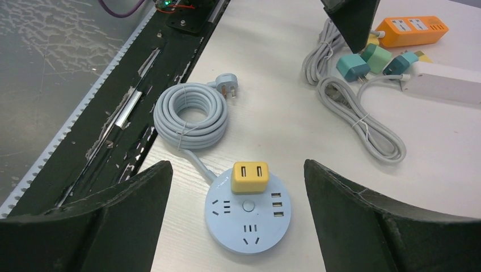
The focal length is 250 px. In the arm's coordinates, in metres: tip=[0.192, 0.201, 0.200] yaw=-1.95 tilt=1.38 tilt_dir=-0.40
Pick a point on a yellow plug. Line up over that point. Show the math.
Yellow plug: pixel (250, 177)
Where the gripper would land: (222, 215)
Gap right in the image ≈ 0.027 m
Gap up in the image ≈ 0.033 m
Image right, in the arm's axes = (cos(yaw), sin(yaw)) = (cos(-1.95), sin(-1.95)) = (-0.370, -0.929)
Image up, in the arm's axes = (-sin(yaw), cos(yaw)) = (0.929, -0.370)
Move = gap right × image right + gap up × image up = 0.027 × (-0.370, -0.929) + 0.033 × (0.929, -0.370) = (0.021, -0.037) m
New position = tip + move = (0.192, 0.201) + (0.021, -0.037) = (0.213, 0.164) m
Length of the move = √(0.021² + (-0.037)²) = 0.043 m
Already lined up (within 0.02 m)? 0.043 ≥ 0.02, so no
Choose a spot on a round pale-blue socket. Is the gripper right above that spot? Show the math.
Round pale-blue socket: pixel (249, 229)
Where the gripper would land: (222, 215)
Gap right in the image ≈ 0.031 m
Gap up in the image ≈ -0.016 m
Image right, in the arm's axes = (cos(yaw), sin(yaw)) = (cos(-1.95), sin(-1.95)) = (-0.370, -0.929)
Image up, in the arm's axes = (-sin(yaw), cos(yaw)) = (0.929, -0.370)
Move = gap right × image right + gap up × image up = 0.031 × (-0.370, -0.929) + (-0.016) × (0.929, -0.370) = (-0.026, -0.023) m
New position = tip + move = (0.192, 0.201) + (-0.026, -0.023) = (0.166, 0.178) m
Length of the move = √((-0.026)² + (-0.023)²) = 0.035 m
Lined up (within 0.02 m)? 0.035 ≥ 0.02, so no
